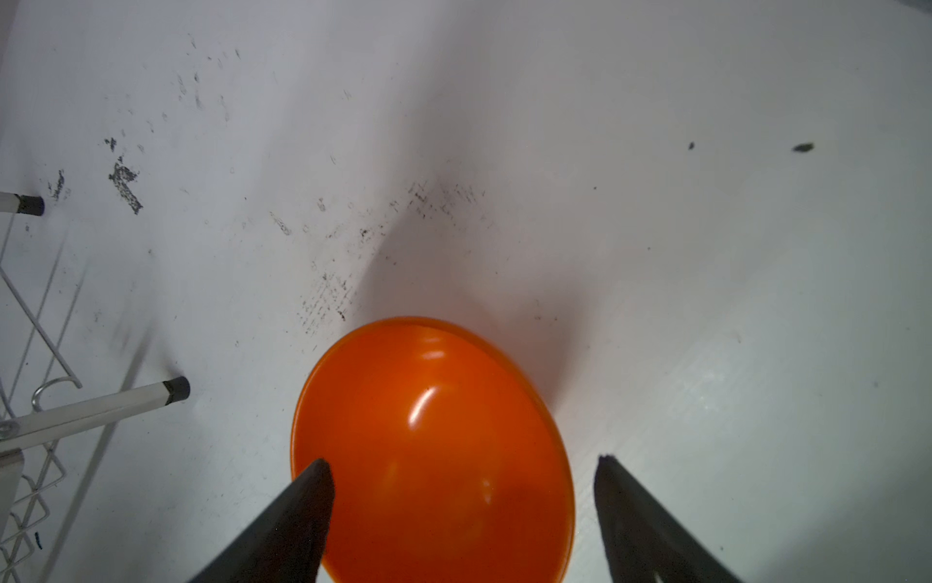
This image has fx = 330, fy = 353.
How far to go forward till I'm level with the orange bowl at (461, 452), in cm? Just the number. 4.6
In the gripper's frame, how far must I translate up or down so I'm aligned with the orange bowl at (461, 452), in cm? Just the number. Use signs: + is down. 5.0
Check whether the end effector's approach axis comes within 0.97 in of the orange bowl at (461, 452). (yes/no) No.
